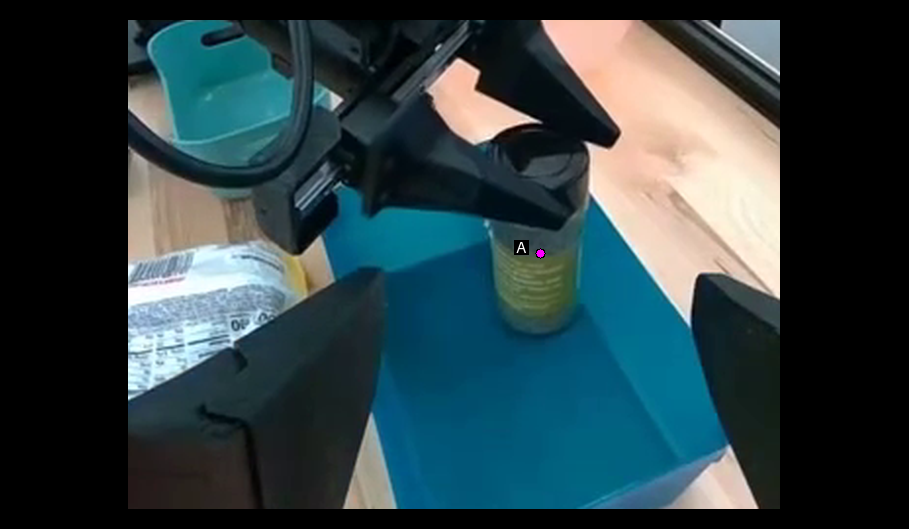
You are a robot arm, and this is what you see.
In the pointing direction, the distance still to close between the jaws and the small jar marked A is 15.8 cm.
